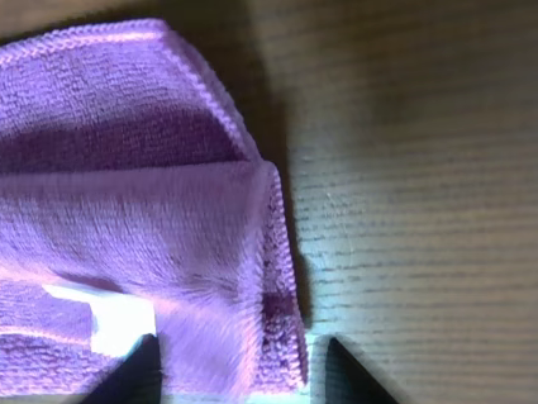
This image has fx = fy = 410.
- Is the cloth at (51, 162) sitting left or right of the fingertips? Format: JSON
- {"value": "left"}
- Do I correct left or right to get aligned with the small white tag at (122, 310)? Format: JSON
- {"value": "left"}
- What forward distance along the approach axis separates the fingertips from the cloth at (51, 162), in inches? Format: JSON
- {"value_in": 2.0}
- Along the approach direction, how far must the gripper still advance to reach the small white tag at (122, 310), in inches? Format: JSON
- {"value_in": 1.3}
